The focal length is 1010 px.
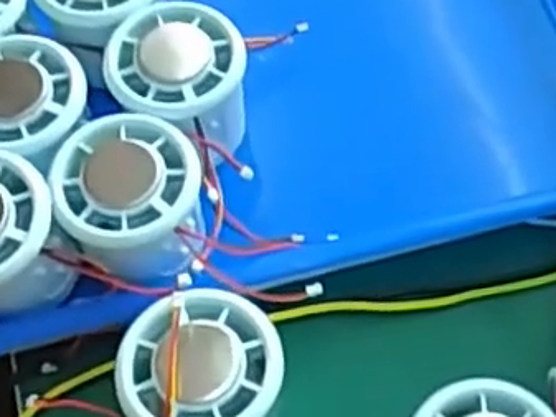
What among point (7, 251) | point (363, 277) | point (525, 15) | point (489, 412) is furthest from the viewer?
point (525, 15)

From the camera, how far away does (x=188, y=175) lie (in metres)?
0.40

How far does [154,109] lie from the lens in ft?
1.34

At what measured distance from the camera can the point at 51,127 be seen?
410mm

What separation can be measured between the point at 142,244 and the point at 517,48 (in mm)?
298

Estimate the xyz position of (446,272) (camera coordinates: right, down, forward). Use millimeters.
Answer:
(73, 28, 434)

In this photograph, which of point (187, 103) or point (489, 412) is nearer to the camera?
point (489, 412)

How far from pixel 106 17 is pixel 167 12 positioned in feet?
0.09

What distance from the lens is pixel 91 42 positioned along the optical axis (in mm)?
441

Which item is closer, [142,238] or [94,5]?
[142,238]

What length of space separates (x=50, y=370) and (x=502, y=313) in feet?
0.62

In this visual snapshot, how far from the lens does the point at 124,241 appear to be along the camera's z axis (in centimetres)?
38.9

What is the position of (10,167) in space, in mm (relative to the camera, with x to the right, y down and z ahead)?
(-101, -16, 396)

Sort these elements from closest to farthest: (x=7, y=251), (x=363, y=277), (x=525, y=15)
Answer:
(x=7, y=251) < (x=363, y=277) < (x=525, y=15)

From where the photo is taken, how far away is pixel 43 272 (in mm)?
400

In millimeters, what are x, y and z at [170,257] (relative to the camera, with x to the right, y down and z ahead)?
(-41, 19, 401)

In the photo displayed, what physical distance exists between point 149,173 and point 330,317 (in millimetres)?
96

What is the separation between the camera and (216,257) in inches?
15.94

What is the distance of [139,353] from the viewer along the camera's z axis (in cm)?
36.6

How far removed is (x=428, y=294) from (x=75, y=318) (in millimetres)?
145

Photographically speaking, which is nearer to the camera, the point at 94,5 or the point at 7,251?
the point at 7,251

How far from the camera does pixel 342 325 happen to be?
1.389 feet

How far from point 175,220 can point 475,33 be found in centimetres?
27.3
